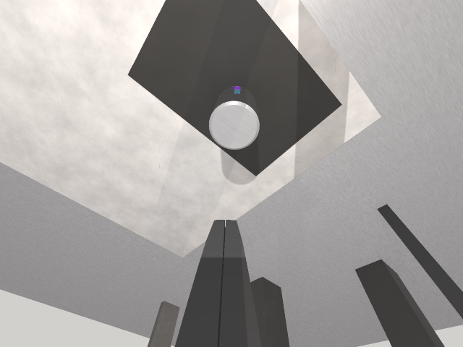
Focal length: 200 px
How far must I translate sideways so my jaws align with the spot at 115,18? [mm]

Left: 183 mm.

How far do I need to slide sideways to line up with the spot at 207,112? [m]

Left: 0.047 m.

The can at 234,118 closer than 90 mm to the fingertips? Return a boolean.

False

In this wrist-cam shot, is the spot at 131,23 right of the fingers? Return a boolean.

False

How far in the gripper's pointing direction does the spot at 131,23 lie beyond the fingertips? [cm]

29.2 cm.

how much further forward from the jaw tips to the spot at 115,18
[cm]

29.3 cm.

